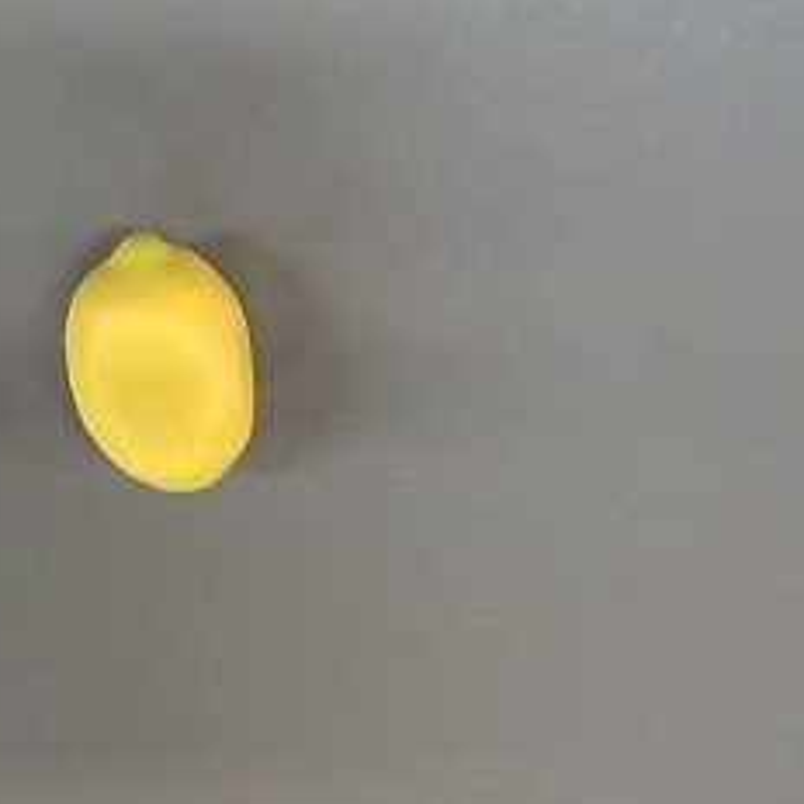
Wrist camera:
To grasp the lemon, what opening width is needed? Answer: Maybe 2.4 inches.
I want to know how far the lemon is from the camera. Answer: Approximately 17.2 inches.
